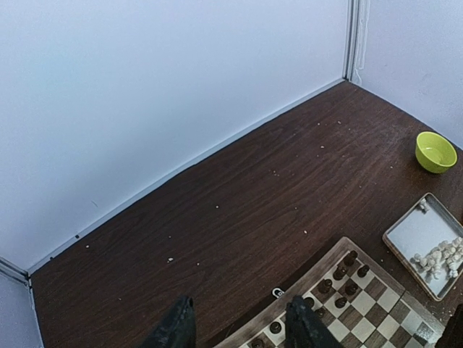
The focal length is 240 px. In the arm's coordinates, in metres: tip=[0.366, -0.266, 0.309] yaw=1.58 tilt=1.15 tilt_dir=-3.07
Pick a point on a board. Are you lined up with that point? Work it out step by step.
Board: at (381, 315)
Where the gripper would land, going straight down: (266, 344)
Offset right in the image ~ 0.178 m
Offset up in the image ~ 0.017 m
Image right, in the arm's axes = (cos(yaw), sin(yaw)) = (cos(1.58), sin(1.58)) = (-0.009, 1.000)
Image up, in the arm's axes = (-sin(yaw), cos(yaw)) = (-1.000, -0.009)
Move = offset right * image right + offset up * image up = 0.178 * (-0.009, 1.000) + 0.017 * (-1.000, -0.009) = (-0.019, 0.178) m
Target = tip + move = (0.366, -0.266) + (-0.019, 0.178) = (0.347, -0.088) m
Distance to move = sqrt((-0.019)**2 + 0.178**2) = 0.179 m
Lined up (within 0.02 m)? 0.179 >= 0.02, so no
